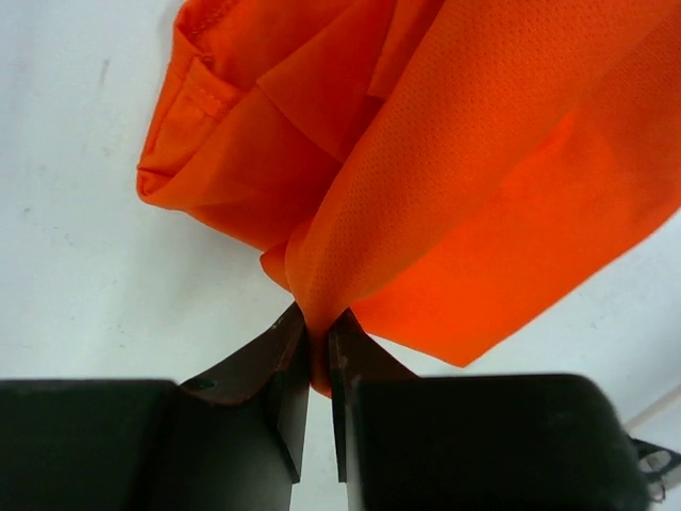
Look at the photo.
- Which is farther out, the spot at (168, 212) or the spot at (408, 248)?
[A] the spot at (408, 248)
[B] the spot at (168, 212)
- [B] the spot at (168, 212)
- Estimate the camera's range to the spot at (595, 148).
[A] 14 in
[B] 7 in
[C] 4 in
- [B] 7 in
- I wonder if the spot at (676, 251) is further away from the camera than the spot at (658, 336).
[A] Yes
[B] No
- [B] No
